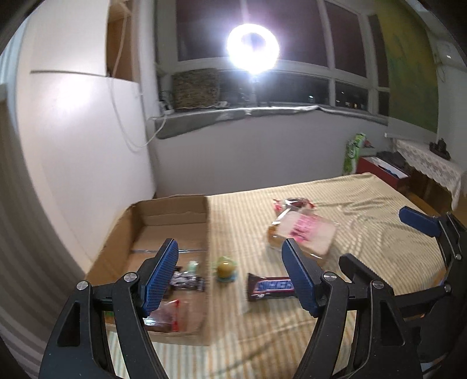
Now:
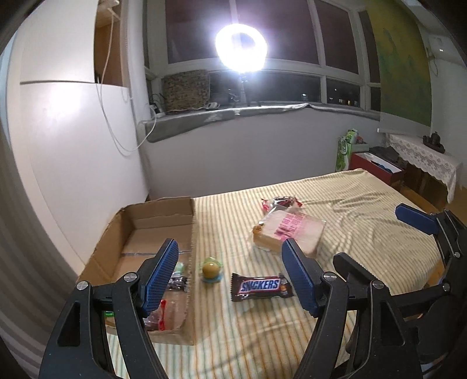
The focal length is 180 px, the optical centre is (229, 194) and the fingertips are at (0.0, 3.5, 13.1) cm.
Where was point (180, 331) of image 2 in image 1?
[198, 332]
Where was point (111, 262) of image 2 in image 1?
[120, 259]
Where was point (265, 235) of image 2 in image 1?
[280, 235]
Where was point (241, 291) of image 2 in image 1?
[256, 291]
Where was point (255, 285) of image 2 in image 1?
[270, 285]
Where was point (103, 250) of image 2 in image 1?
[113, 246]
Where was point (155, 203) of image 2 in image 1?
[167, 200]
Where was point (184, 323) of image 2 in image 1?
[202, 324]
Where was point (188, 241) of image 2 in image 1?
[202, 240]
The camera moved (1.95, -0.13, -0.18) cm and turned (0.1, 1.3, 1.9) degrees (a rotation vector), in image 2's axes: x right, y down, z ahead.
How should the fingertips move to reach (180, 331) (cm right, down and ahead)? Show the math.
In image 1: (198, 332)
Lens distortion: too large to triangulate
Depth by eye ≈ 13.0 cm
Right of the camera ≈ -4.7 cm
Down from the camera ≈ 13.1 cm
Offset = (right, down, depth) − fingertips = (-4.7, 13.1, 13.0) − (0.0, 3.5, 13.1) = (-4.7, 9.6, -0.1) cm
Is that point where the fingertips would close? no
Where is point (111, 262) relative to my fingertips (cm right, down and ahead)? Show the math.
In image 1: (120, 259)
Lens distortion: too large to triangulate
Depth by eye ≈ 24.7 cm
Right of the camera ≈ -20.6 cm
Down from the camera ≈ 11.9 cm
Offset = (right, down, depth) − fingertips = (-20.6, 11.9, 24.7) − (0.0, 3.5, 13.1) = (-20.6, 8.4, 11.6) cm
Is that point where the fingertips would close? no
